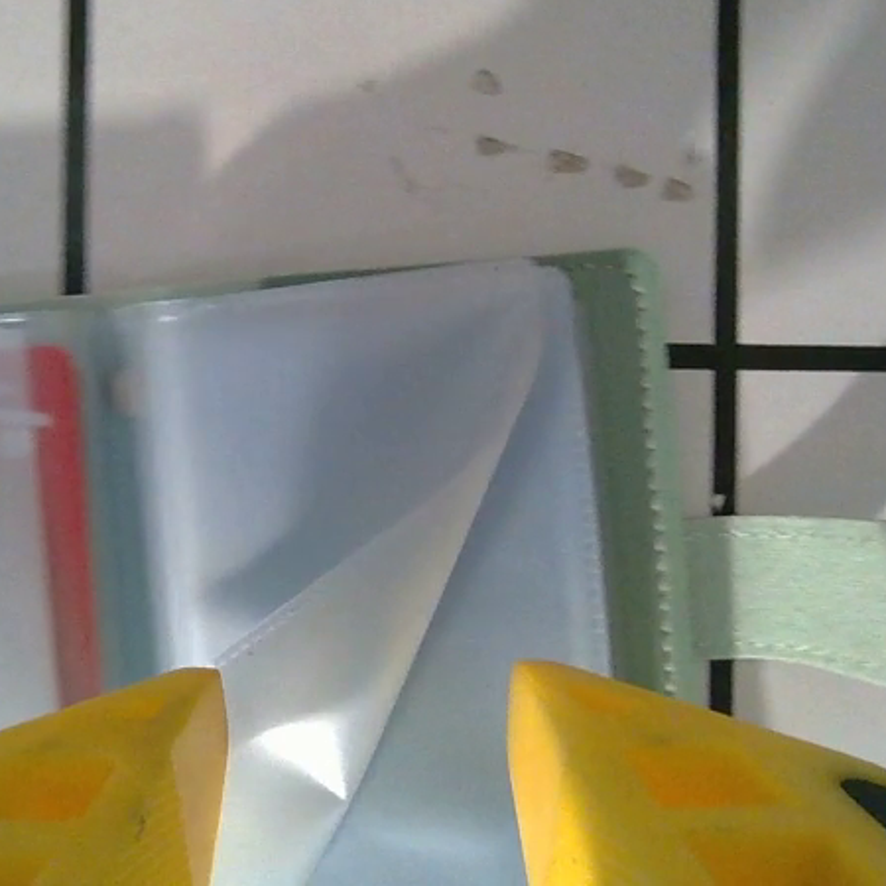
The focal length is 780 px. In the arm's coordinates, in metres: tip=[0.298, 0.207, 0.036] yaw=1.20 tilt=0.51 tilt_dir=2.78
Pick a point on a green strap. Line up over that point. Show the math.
Green strap: at (871, 601)
Where the gripper would land: (364, 660)
Offset right in the picture ≈ 0.078 m
Offset up in the picture ≈ 0.007 m
Picture right, in the arm's axes = (cos(yaw), sin(yaw)) = (cos(1.20), sin(1.20)) = (0.362, 0.932)
Picture up, in the arm's axes = (-sin(yaw), cos(yaw)) = (-0.932, 0.362)
Move = offset right · picture right + offset up · picture up = 0.078 · (0.362, 0.932) + 0.007 · (-0.932, 0.362) = (0.022, 0.075) m
Target = tip + move = (0.298, 0.207) + (0.022, 0.075) = (0.320, 0.282) m
Distance to move = √(0.022² + 0.075²) = 0.078 m
Lined up to begin with (within 0.02 m)? 0.078 ≥ 0.02, so no
